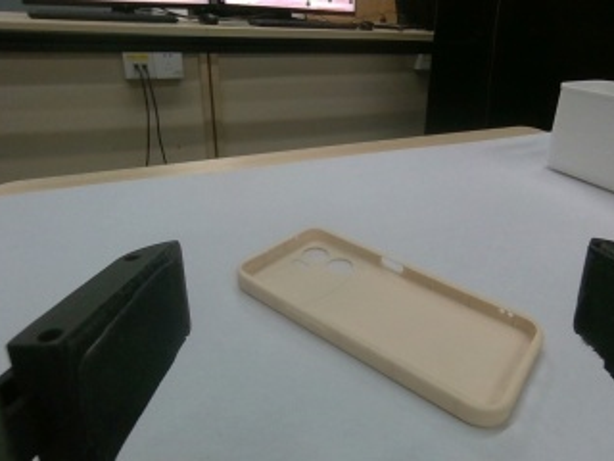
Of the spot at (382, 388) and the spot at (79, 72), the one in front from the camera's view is the spot at (382, 388).
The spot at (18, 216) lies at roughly 32.7 cm from the camera.
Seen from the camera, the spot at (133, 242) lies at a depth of 30.0 cm.
